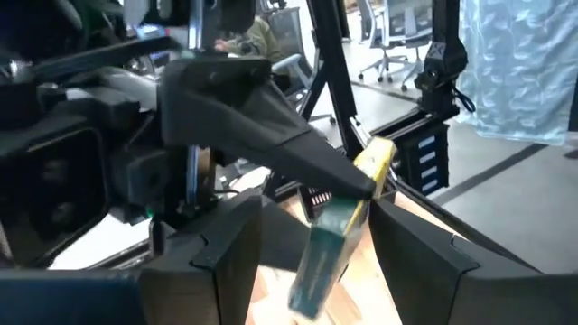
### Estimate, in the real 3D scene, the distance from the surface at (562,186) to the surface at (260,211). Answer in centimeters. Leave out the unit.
195.4

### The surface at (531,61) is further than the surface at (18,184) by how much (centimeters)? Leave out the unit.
156.9

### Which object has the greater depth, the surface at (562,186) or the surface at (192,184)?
surface at (562,186)

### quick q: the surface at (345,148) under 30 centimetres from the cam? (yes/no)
no

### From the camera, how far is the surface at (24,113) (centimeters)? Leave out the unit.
10.2

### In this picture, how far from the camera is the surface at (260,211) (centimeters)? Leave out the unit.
9.9

